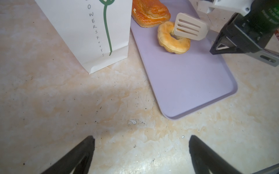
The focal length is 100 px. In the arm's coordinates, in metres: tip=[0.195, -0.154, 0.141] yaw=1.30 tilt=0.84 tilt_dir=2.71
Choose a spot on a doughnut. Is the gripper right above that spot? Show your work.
Doughnut: at (173, 46)
Spot straight below the gripper: (129, 132)
Gap right in the image ≈ 0.106 m
Gap up in the image ≈ 0.199 m
Image right, in the arm's axes = (cos(yaw), sin(yaw)) = (cos(1.30), sin(1.30)) = (0.267, 0.964)
Image up, in the arm's axes = (-sin(yaw), cos(yaw)) = (-0.964, 0.267)
Move = gap right × image right + gap up × image up = 0.106 × (0.267, 0.964) + 0.199 × (-0.964, 0.267) = (-0.164, 0.155) m
New position = tip + move = (0.195, -0.154) + (-0.164, 0.155) = (0.031, 0.001) m
Distance to move = √((-0.164)² + 0.155²) = 0.226 m
Lined up (within 0.02 m)? 0.226 ≥ 0.02, so no
